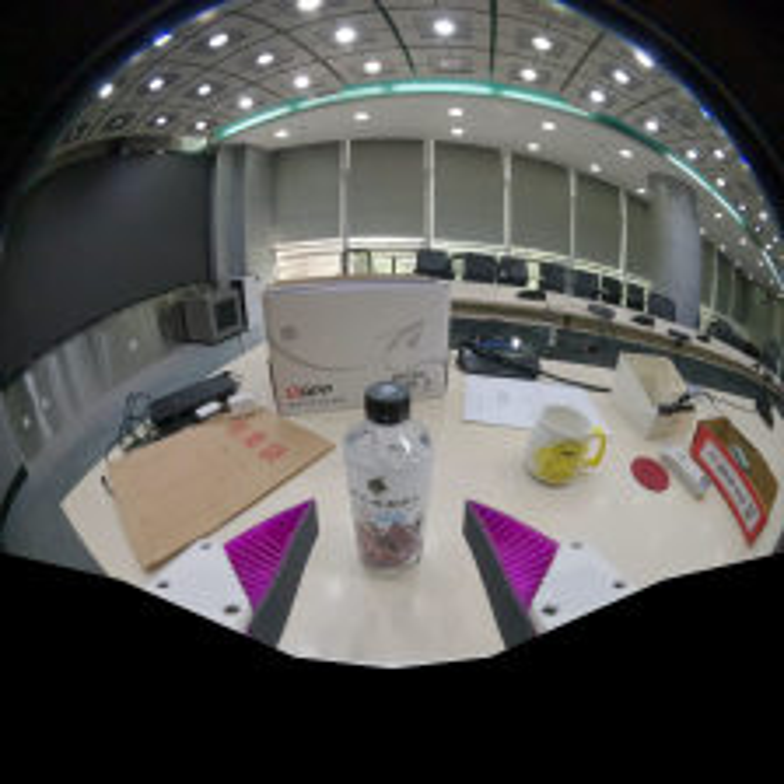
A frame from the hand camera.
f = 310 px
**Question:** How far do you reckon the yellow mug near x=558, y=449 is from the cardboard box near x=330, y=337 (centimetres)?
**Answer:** 37.4 cm or so.

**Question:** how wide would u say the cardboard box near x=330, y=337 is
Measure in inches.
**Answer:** Just about 11.7 in.

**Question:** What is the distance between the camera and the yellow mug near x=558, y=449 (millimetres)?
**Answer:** The depth is 342 mm.

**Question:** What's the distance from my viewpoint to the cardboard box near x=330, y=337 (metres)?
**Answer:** 0.479 m.

